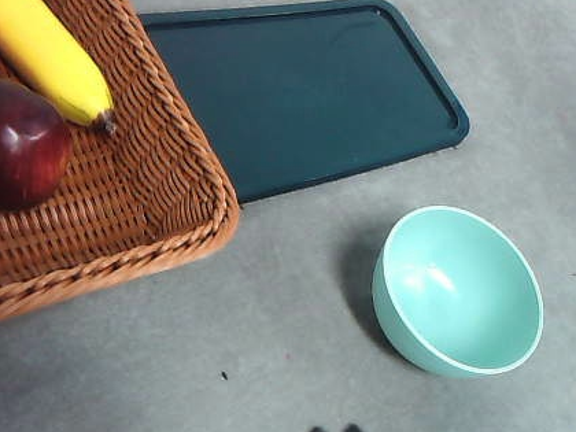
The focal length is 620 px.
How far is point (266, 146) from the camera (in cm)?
45.4
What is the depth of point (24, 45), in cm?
35.7
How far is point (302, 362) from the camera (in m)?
0.393
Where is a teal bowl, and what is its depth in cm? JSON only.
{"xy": [458, 290], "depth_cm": 46.1}
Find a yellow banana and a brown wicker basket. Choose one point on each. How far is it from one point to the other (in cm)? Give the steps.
Yellow banana: pixel (32, 34), depth ≈ 35.8 cm
Brown wicker basket: pixel (95, 224), depth ≈ 36.7 cm
Gap across the image ≈ 11.2 cm
Depth gap = 36.7 - 35.8 = 0.9 cm
Total distance = sqrt(gap across the image^2 + depth gap^2) = sqrt(11.2^2 + 0.9^2) = 11.2 cm
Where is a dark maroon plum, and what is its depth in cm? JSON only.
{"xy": [4, 141], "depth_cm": 30.4}
